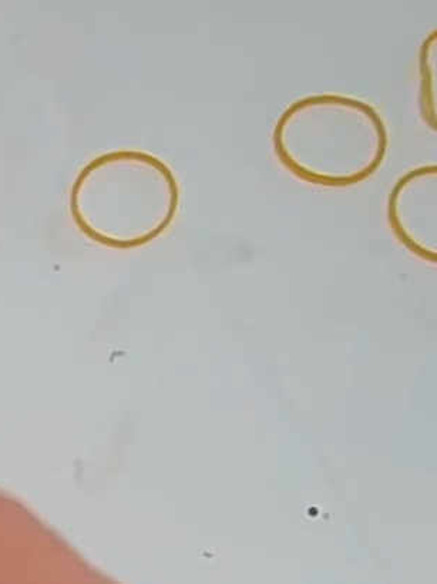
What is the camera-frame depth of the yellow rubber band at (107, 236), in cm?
30.2
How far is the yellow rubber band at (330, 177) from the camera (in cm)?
30.5
